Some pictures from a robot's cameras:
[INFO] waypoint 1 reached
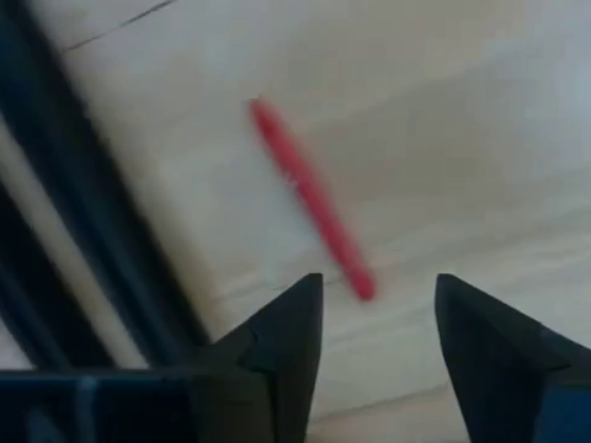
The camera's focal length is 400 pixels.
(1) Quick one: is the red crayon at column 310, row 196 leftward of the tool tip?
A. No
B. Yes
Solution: B
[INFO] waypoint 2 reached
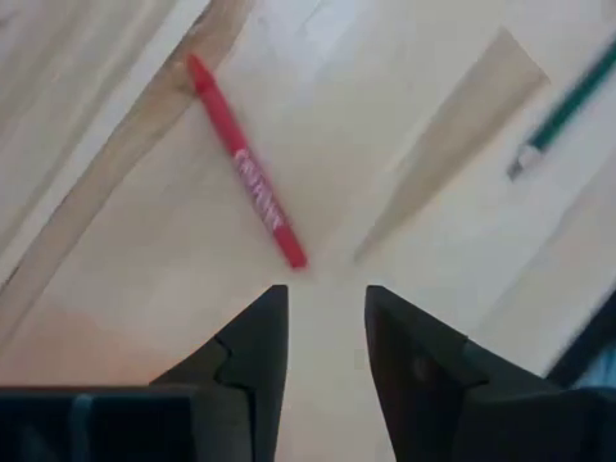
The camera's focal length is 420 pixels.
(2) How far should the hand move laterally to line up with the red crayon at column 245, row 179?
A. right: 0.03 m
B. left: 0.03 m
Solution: B
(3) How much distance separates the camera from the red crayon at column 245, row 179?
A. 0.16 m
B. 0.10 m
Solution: A
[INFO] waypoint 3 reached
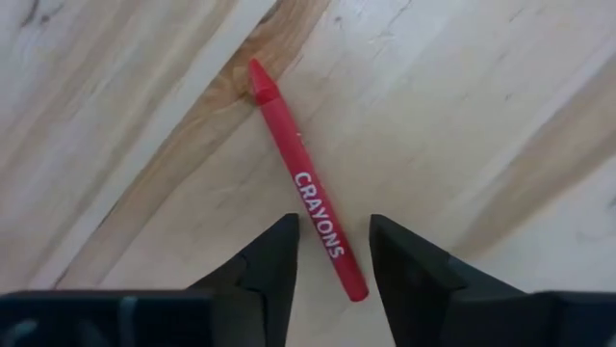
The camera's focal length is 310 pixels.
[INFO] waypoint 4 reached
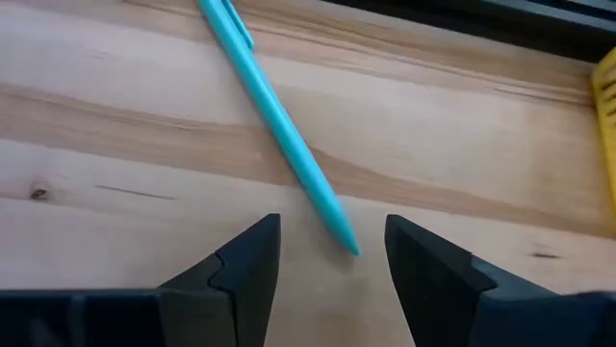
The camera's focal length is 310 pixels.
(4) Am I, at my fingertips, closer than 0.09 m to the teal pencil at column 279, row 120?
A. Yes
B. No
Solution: A
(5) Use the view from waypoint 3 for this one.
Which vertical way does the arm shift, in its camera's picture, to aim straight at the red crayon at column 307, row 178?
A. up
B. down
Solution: A
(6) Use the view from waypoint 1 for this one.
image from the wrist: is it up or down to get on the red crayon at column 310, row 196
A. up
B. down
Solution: A
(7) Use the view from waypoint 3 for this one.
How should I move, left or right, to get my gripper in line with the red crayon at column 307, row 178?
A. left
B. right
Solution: A
